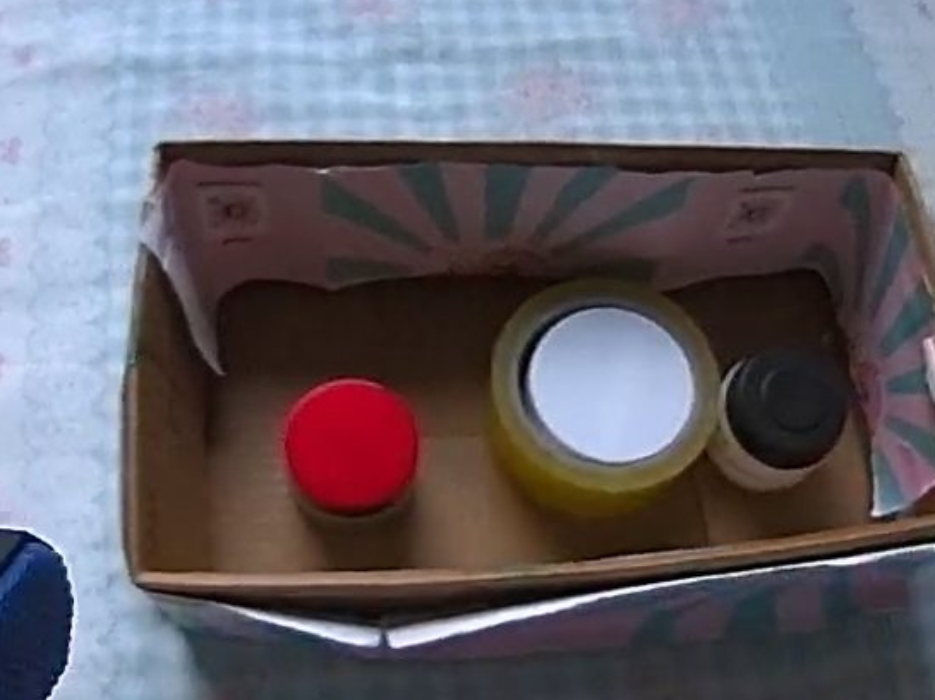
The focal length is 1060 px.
### Looking at the tape roll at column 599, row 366 and the red-lidded jar, which would measure shorter in length if you took a ruler to it?
The red-lidded jar.

### To get to the cardboard box at column 294, row 266, what vertical direction in the photo does the red-lidded jar need to move in?
Up.

### Keeping the tape roll where it is, which way must the cardboard box at column 294, row 266 be moved to reach it, right or left?
Right.

### In terms of the image's left and right, which way does the tape roll go to reach the red-lidded jar?
Left.

